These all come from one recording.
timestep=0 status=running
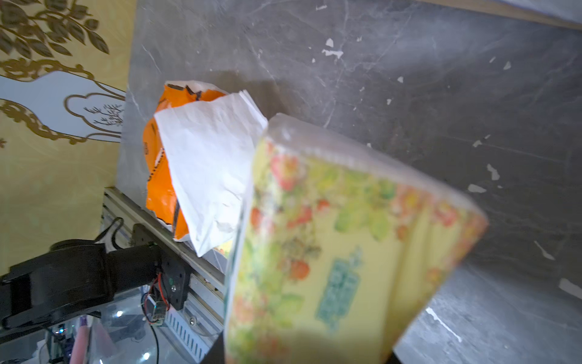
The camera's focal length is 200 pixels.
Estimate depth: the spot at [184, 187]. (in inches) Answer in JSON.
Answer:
{"value_in": 6.8}
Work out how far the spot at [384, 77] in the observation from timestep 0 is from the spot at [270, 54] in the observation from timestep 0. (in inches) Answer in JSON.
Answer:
{"value_in": 5.5}
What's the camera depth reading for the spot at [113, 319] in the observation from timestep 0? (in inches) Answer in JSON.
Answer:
{"value_in": 18.3}
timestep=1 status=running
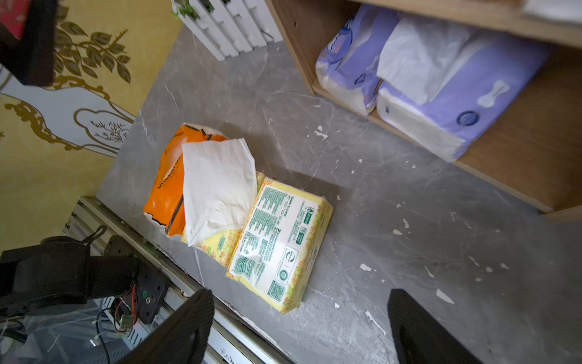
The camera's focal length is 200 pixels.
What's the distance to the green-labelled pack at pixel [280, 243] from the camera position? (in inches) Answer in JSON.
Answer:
{"value_in": 9.2}
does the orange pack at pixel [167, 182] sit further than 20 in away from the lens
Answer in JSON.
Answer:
{"value": false}
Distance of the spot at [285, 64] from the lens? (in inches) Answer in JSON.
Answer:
{"value_in": 15.0}
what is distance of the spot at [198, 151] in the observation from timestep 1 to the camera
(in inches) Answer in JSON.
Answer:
{"value_in": 10.4}
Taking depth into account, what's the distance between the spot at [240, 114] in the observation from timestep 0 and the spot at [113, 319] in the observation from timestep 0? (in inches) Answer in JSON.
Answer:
{"value_in": 22.8}
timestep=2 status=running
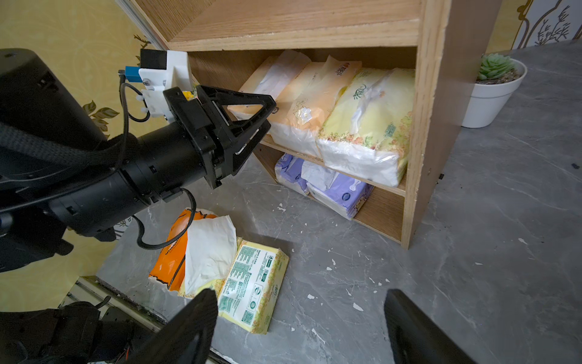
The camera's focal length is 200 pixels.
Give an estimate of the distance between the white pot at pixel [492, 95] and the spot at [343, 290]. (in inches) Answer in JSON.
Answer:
{"value_in": 15.6}
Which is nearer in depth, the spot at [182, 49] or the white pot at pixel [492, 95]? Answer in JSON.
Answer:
{"value": "spot at [182, 49]"}
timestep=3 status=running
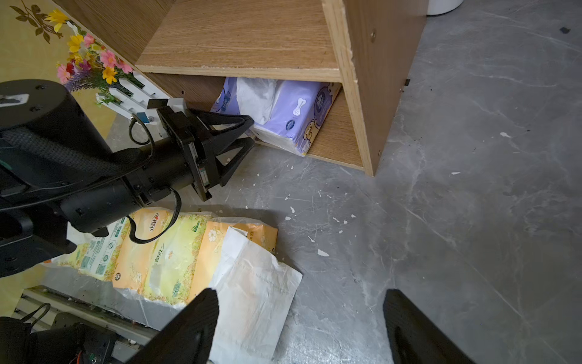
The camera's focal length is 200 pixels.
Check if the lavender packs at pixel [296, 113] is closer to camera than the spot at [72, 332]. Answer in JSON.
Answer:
{"value": true}
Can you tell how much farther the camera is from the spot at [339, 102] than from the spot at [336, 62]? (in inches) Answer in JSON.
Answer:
{"value_in": 6.9}
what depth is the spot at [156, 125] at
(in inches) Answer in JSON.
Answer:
{"value_in": 9.5}
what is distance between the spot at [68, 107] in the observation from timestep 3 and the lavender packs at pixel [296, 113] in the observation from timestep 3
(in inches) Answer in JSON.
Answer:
{"value_in": 8.0}
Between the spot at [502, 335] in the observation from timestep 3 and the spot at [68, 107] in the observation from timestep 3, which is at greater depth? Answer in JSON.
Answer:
{"value": "spot at [502, 335] in the observation from timestep 3"}
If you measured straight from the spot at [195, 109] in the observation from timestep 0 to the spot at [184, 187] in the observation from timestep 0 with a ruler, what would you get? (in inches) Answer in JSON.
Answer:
{"value_in": 2.4}
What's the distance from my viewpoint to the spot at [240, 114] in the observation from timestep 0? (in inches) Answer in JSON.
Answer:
{"value_in": 7.0}
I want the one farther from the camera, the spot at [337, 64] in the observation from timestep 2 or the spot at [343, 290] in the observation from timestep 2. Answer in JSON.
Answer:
{"value": "spot at [343, 290] in the observation from timestep 2"}
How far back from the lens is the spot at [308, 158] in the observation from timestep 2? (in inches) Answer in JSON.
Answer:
{"value_in": 11.2}
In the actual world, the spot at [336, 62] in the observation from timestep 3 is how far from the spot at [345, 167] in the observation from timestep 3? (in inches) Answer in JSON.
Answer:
{"value_in": 6.9}
